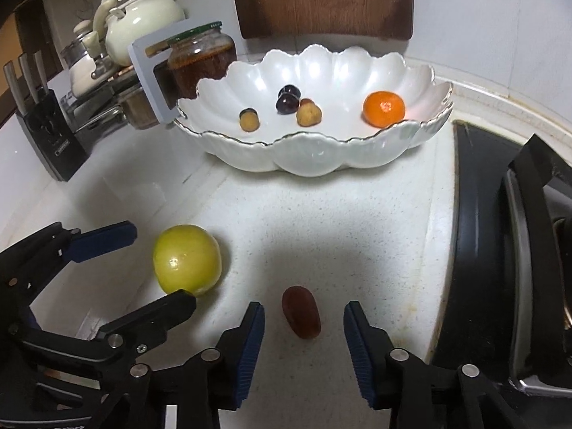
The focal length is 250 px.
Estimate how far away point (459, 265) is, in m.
0.145
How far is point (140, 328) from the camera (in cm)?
8.6
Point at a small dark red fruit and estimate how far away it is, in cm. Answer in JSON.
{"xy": [301, 312], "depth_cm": 13.2}
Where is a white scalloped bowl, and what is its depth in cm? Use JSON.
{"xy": [312, 157], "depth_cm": 15.1}
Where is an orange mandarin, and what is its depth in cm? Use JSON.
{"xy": [384, 109], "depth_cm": 21.4}
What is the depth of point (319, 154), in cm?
14.6
